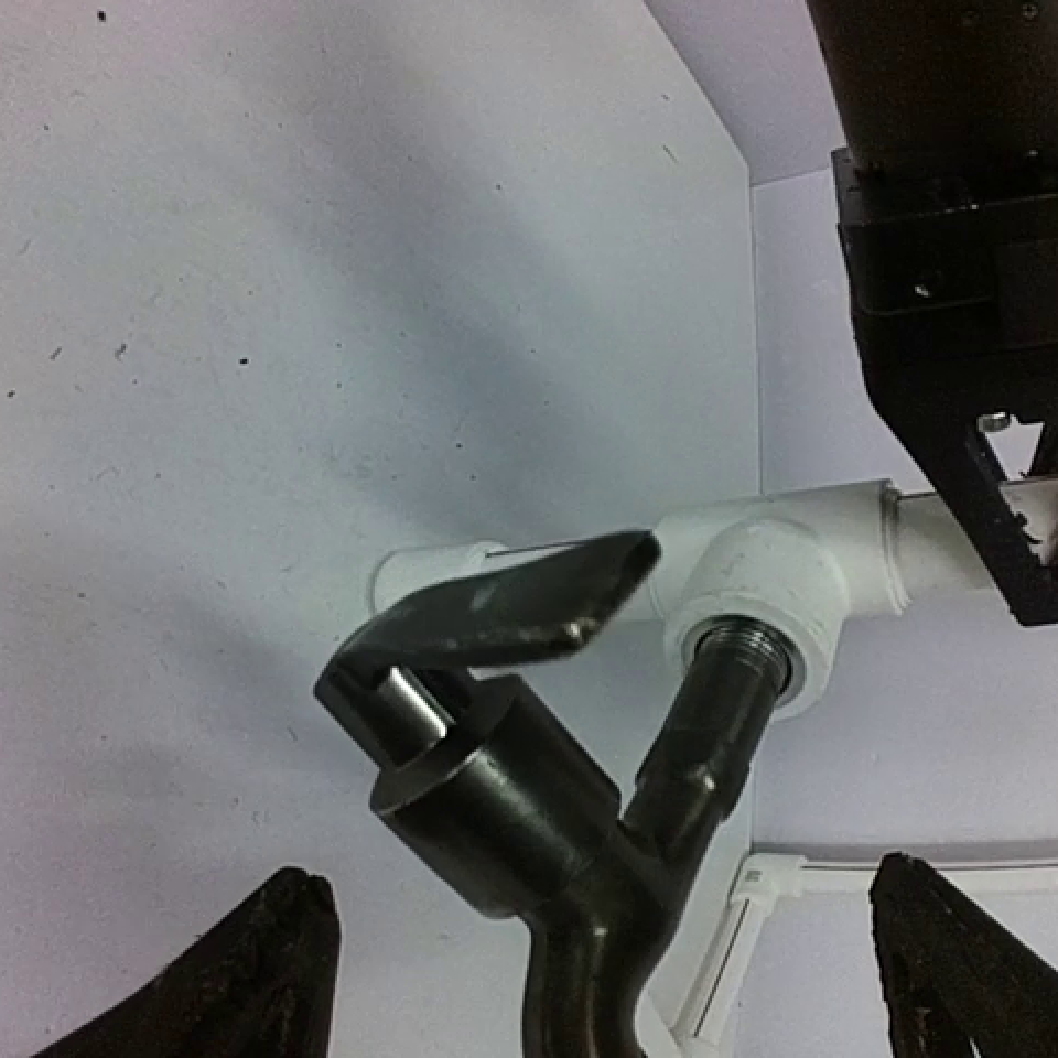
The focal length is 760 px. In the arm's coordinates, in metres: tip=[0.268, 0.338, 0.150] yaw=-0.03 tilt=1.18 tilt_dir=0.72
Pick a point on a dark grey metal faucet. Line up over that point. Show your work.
Dark grey metal faucet: at (571, 816)
Going straight down, the gripper lands at: (559, 901)
Offset right in the image ≈ 0.002 m
Offset up in the image ≈ 0.013 m
Image right, in the arm's axes = (cos(yaw), sin(yaw)) = (cos(-0.03), sin(-0.03)) = (1.000, -0.030)
Image up, in the arm's axes = (-sin(yaw), cos(yaw)) = (0.030, 1.000)
Move = offset right · image right + offset up · image up = 0.002 · (1.000, -0.030) + 0.013 · (0.030, 1.000) = (0.002, 0.013) m
New position = tip + move = (0.268, 0.338) + (0.002, 0.013) = (0.270, 0.351) m
Length of the move = √(0.002² + 0.013²) = 0.013 m
Lined up before the move (within 0.02 m)? 0.013 < 0.02, so yes
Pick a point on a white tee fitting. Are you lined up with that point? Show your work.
White tee fitting: at (781, 563)
Going straight down, the gripper lands at: (559, 901)
Offset right in the image ≈ 0.071 m
Offset up in the image ≈ 0.058 m
Image right, in the arm's axes = (cos(yaw), sin(yaw)) = (cos(-0.03), sin(-0.03)) = (1.000, -0.030)
Image up, in the arm's axes = (-sin(yaw), cos(yaw)) = (0.030, 1.000)
Move = offset right · image right + offset up · image up = 0.071 · (1.000, -0.030) + 0.058 · (0.030, 1.000) = (0.073, 0.056) m
New position = tip + move = (0.268, 0.338) + (0.073, 0.056) = (0.341, 0.394) m
Length of the move = √(0.073² + 0.056²) = 0.092 m
Lined up (within 0.02 m)? 0.092 ≥ 0.02, so no
